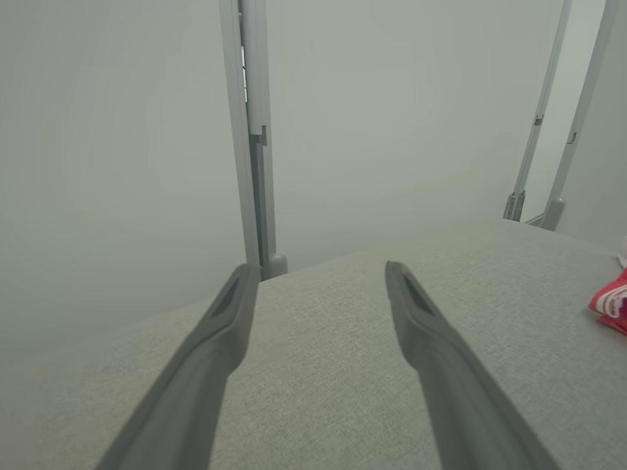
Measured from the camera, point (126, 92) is 449 mm away.
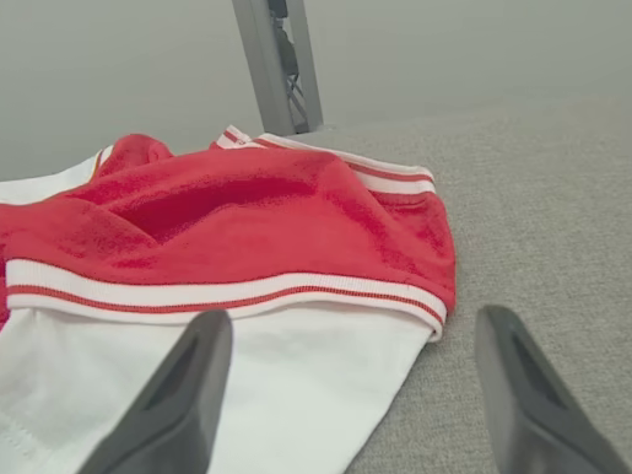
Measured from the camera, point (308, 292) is 216 mm away.
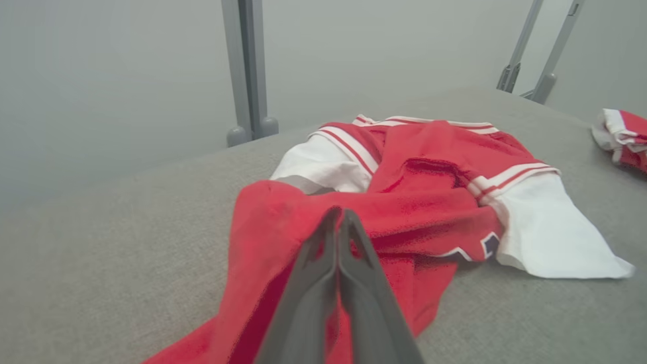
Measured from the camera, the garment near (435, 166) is 240 mm away.
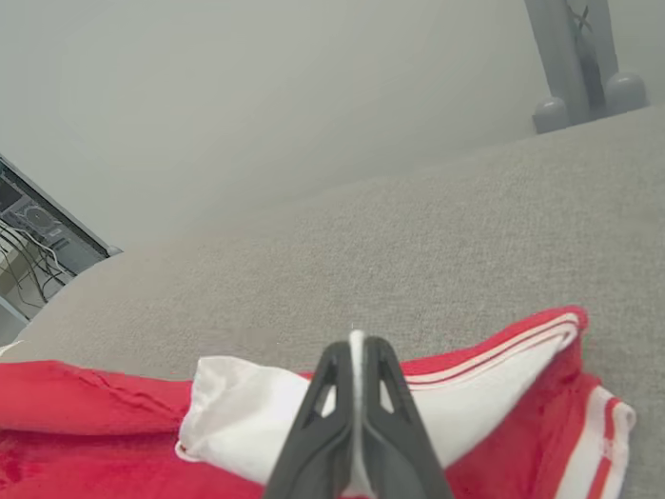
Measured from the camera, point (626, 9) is 470 mm away.
